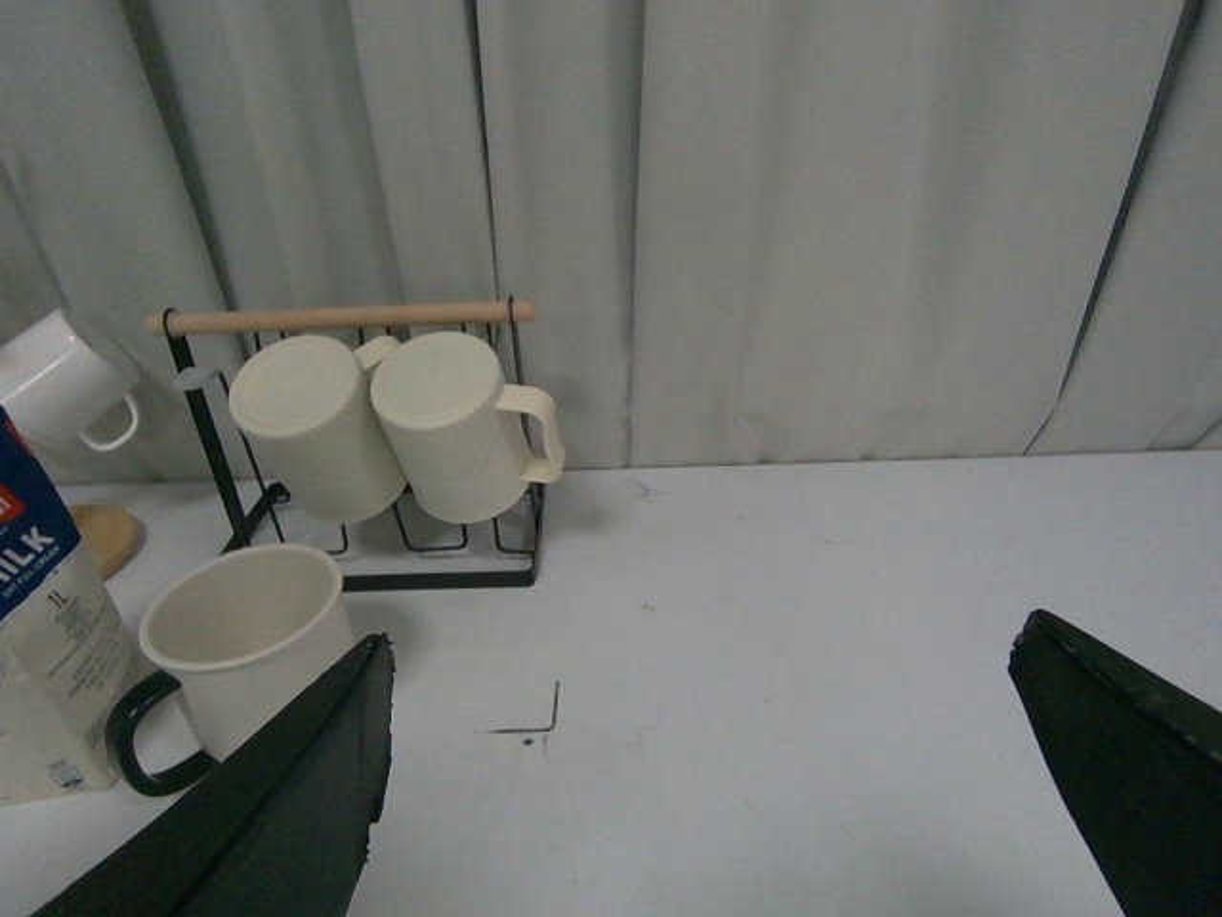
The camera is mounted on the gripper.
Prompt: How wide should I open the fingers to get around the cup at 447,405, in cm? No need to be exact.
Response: 9 centimeters.

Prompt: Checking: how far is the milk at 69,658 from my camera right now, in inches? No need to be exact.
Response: 14 inches.

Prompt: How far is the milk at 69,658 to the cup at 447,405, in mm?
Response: 221 millimeters.

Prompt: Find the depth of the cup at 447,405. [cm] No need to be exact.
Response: 42 centimeters.

